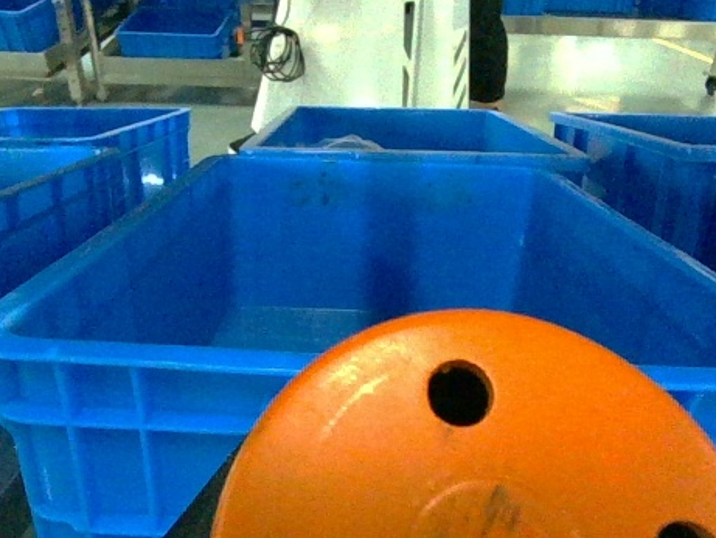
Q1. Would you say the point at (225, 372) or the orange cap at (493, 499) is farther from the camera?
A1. point at (225, 372)

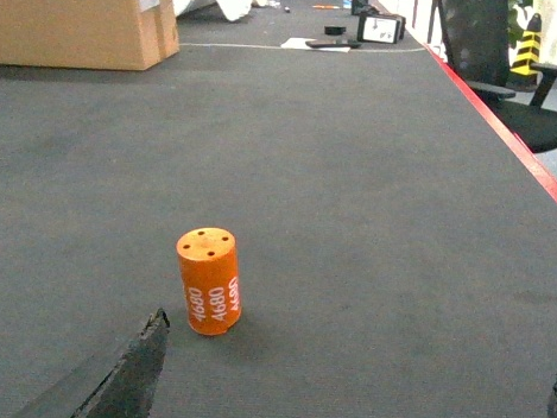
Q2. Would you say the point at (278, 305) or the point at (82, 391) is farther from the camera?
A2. point at (278, 305)

